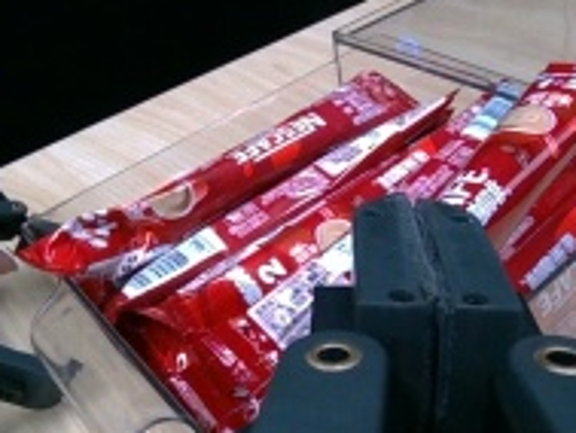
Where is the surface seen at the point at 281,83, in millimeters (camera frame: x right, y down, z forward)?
(-3, -100, 507)

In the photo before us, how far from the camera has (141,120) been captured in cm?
49.5

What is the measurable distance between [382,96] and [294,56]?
0.298m

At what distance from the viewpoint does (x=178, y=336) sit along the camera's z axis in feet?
0.604

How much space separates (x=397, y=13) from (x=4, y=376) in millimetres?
226

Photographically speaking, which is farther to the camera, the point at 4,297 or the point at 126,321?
the point at 4,297

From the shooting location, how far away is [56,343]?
0.189 metres

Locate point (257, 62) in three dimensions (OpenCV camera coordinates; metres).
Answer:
(-0.023, -0.125, 0.545)

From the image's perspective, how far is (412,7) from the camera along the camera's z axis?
0.985 feet

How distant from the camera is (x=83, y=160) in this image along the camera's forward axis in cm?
46.2

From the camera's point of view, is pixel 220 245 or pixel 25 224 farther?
pixel 25 224

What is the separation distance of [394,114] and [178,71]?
897 millimetres

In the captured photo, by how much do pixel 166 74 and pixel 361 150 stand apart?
0.908 meters

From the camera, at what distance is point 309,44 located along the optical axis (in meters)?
0.559

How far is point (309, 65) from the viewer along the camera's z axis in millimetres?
526

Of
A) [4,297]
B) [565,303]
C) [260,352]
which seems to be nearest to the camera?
[260,352]

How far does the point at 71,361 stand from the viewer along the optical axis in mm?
185

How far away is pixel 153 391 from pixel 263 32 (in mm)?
1092

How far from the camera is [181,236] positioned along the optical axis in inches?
8.42

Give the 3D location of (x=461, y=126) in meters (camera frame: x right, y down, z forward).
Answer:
(0.060, -0.031, 0.225)

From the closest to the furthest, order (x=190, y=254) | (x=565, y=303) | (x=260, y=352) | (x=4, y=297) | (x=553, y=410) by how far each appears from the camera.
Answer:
(x=553, y=410) < (x=260, y=352) < (x=565, y=303) < (x=190, y=254) < (x=4, y=297)

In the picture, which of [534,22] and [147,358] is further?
[534,22]
